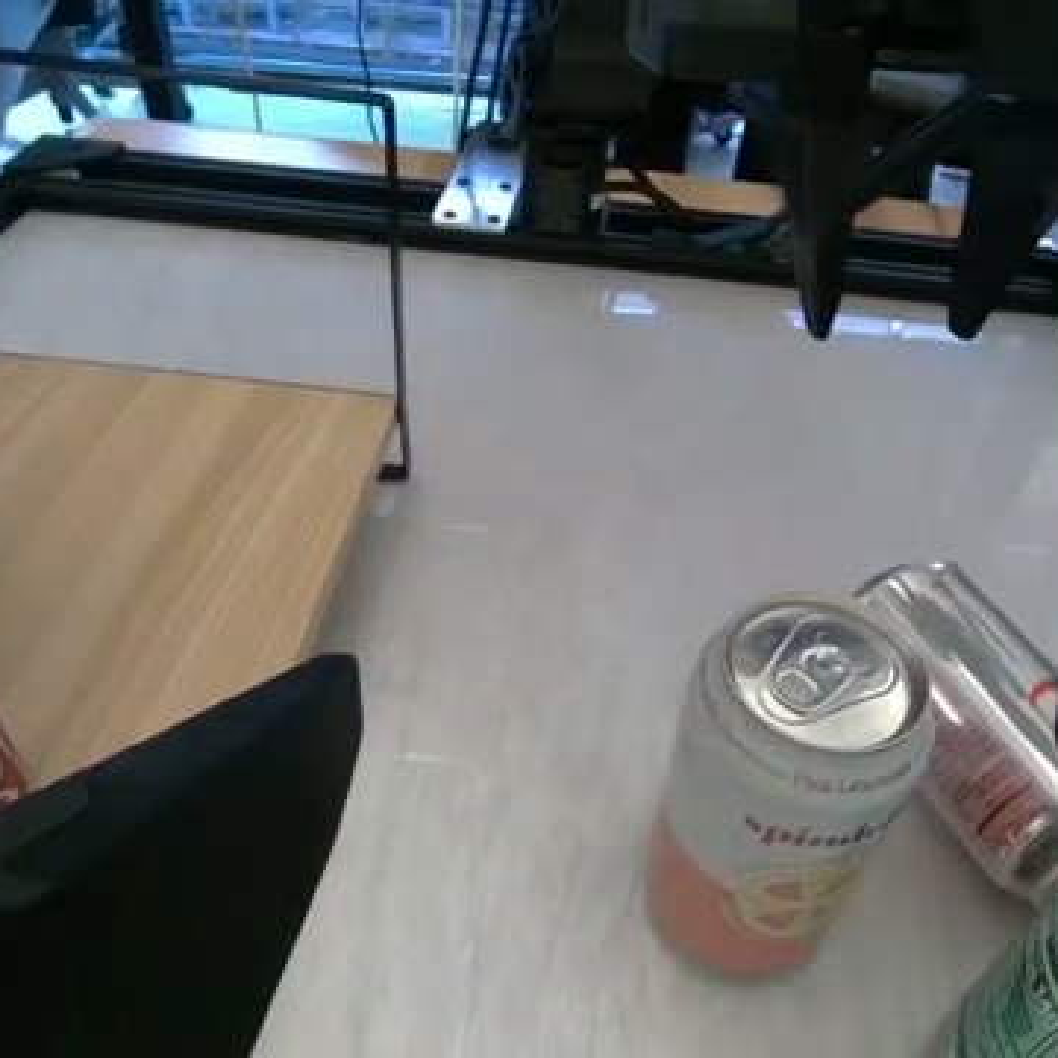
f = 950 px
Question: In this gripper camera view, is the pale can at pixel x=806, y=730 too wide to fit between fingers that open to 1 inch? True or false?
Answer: true

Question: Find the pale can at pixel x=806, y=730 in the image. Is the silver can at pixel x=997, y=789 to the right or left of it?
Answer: right

